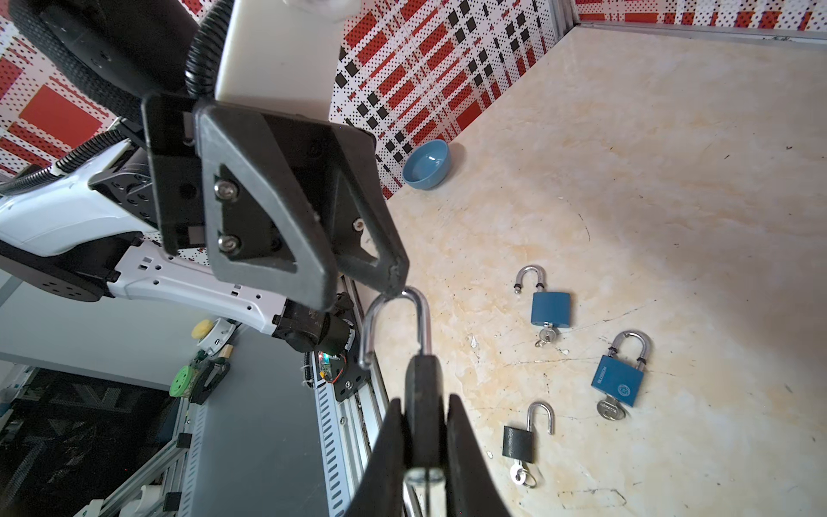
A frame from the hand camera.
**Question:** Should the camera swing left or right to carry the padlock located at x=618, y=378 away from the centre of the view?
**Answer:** left

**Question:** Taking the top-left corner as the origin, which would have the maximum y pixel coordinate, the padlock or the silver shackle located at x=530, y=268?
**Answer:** the padlock

